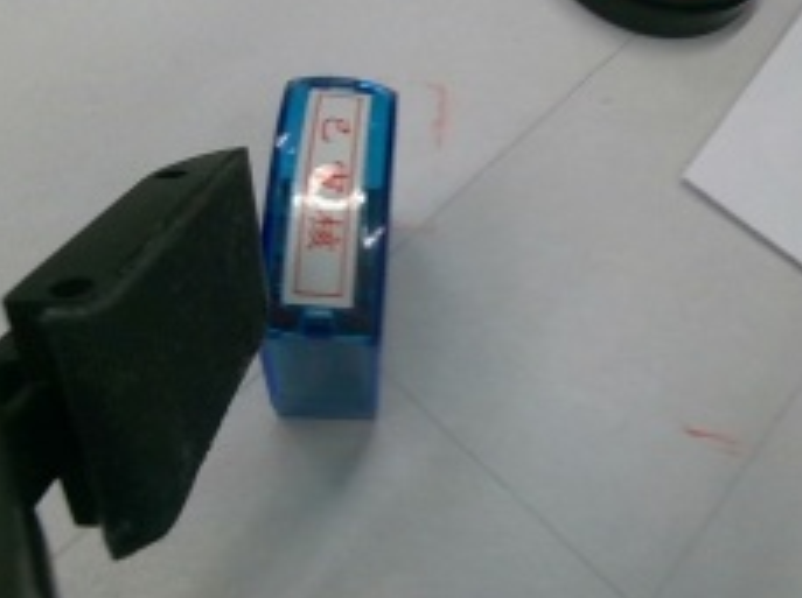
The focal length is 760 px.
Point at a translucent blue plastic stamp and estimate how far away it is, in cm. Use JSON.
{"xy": [323, 232], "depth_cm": 12.3}
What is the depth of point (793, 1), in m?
0.230
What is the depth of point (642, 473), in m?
0.165
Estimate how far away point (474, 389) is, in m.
0.166
